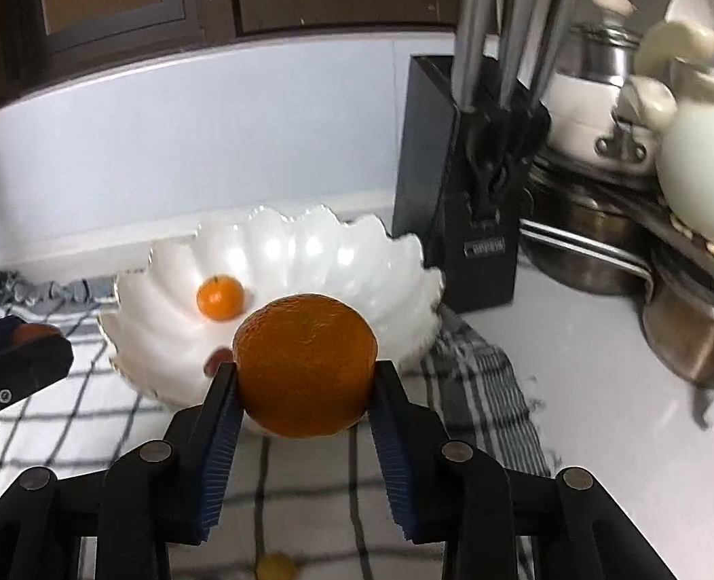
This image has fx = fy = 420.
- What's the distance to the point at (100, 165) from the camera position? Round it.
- 41 cm
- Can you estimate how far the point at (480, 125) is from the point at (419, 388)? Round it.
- 20 cm
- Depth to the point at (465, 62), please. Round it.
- 25 cm
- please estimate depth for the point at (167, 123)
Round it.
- 40 cm
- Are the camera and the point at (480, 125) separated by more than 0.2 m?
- yep
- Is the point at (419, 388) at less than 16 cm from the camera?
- nope
